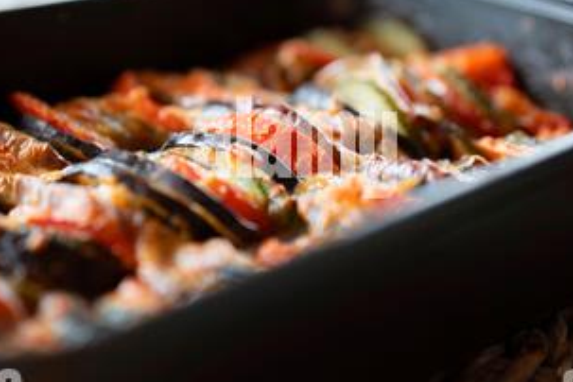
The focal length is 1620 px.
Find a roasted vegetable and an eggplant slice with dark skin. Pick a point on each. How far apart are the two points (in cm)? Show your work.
Roasted vegetable: pixel (33, 256), depth ≈ 47.0 cm
Eggplant slice with dark skin: pixel (167, 195), depth ≈ 49.2 cm
Difference in the image plane ≈ 4.1 cm
Depth difference = 49.2 - 47.0 = 2.2 cm
Straight-line distance = √(difference in the image plane² + depth difference²) = √(4.1² + 2.2²) = 4.7 cm
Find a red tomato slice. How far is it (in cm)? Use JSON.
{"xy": [222, 191], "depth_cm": 51.5}
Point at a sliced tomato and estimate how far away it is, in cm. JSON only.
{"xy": [278, 138], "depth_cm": 55.8}
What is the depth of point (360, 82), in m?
0.639
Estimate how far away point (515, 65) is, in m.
0.695
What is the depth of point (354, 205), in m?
0.506
